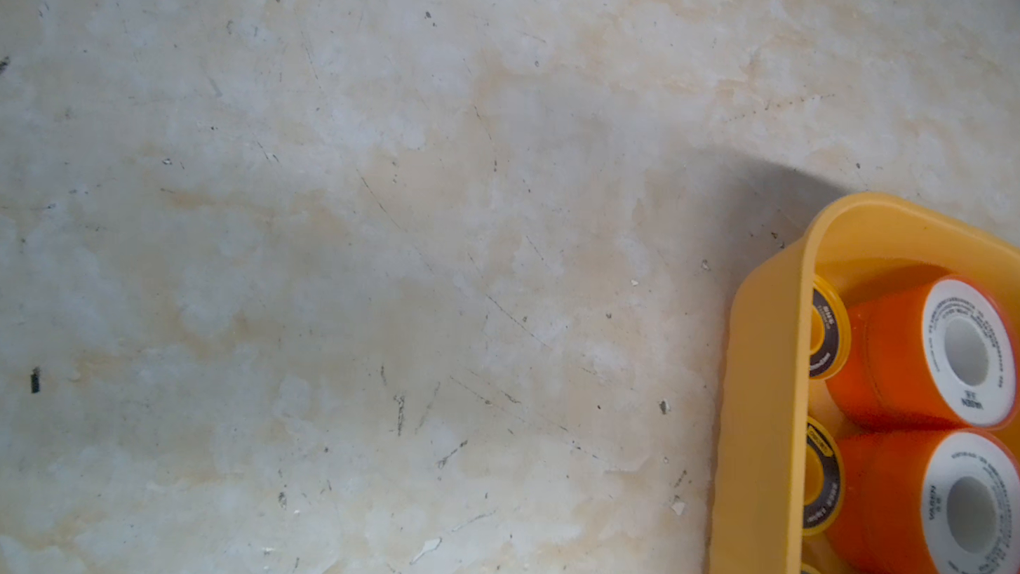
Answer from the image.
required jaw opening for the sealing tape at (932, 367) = 8 cm
